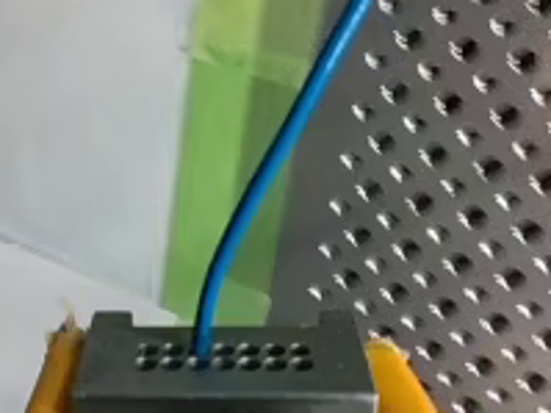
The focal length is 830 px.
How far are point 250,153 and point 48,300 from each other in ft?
0.46

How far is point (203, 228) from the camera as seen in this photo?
1.193 ft

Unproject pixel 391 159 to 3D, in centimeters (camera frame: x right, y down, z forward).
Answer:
(4.4, -1.8, 32.6)

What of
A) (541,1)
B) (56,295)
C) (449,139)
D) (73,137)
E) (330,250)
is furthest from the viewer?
(56,295)

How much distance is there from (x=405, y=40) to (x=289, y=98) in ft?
0.16

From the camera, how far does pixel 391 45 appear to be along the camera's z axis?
31.3cm

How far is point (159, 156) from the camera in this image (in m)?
0.36

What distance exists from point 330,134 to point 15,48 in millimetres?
151

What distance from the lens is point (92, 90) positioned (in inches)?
14.31

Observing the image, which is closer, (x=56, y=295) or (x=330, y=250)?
(x=330, y=250)

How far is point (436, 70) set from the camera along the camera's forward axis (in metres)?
0.32

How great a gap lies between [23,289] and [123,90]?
12.6cm

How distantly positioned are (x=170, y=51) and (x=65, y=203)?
9.4 centimetres

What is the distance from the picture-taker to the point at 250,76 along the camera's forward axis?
1.100 ft

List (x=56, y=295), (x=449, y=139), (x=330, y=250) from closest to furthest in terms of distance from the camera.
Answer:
(x=449, y=139) → (x=330, y=250) → (x=56, y=295)

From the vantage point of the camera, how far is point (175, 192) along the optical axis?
0.36m

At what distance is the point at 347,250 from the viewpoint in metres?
0.34

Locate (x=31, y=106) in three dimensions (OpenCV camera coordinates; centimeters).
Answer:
(-11.2, -4.6, 37.8)

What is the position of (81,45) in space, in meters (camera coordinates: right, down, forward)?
(-0.084, -0.069, 0.359)

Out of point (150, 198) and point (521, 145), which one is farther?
point (150, 198)

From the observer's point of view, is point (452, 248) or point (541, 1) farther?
point (452, 248)

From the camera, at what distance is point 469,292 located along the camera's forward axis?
0.33 metres

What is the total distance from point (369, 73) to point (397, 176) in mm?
41
